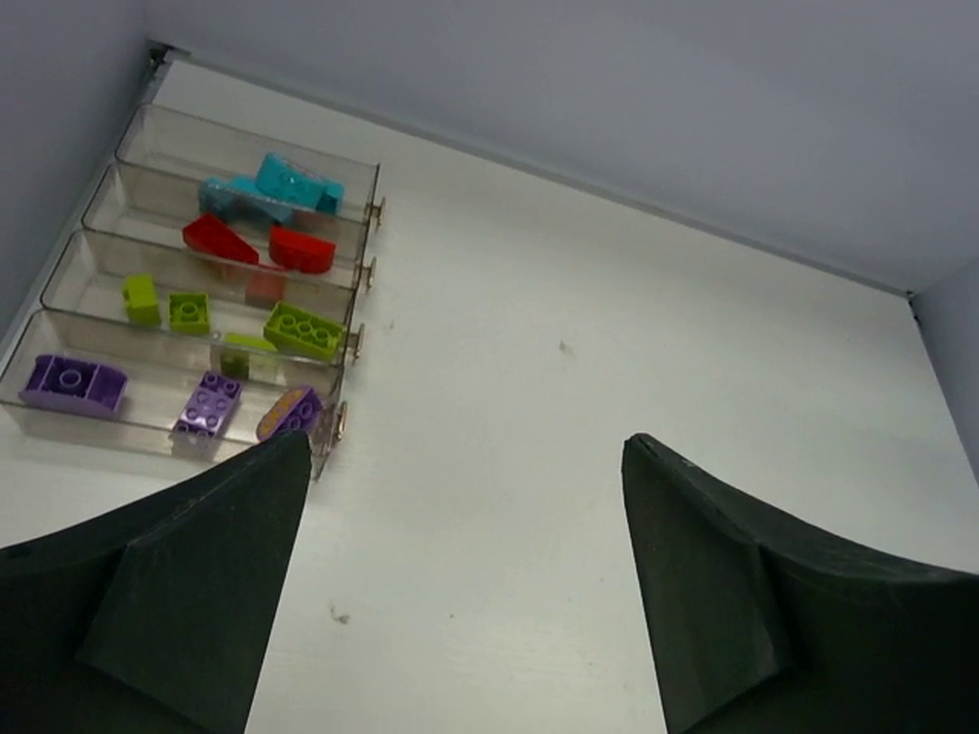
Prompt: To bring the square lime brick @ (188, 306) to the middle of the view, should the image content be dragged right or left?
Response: right

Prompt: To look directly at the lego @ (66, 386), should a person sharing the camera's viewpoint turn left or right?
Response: left

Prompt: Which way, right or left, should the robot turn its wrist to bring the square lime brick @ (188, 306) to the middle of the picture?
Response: left

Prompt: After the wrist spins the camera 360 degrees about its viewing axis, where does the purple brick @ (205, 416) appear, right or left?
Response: left

